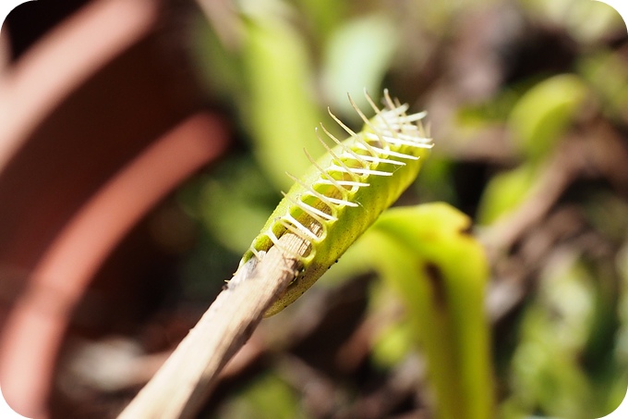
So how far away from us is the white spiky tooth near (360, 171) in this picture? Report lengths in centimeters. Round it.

approx. 8 centimeters

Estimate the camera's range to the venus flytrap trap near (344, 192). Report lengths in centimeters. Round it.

approx. 8 centimeters

